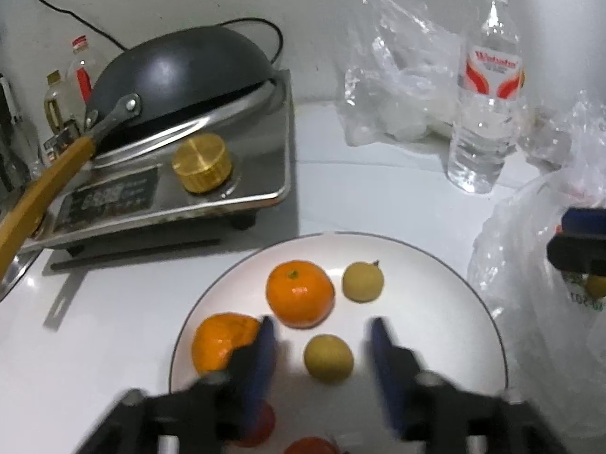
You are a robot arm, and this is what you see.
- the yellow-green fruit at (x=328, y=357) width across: 1.0 inches
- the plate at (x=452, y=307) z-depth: 6.1 inches
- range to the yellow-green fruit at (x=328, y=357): 5.2 inches
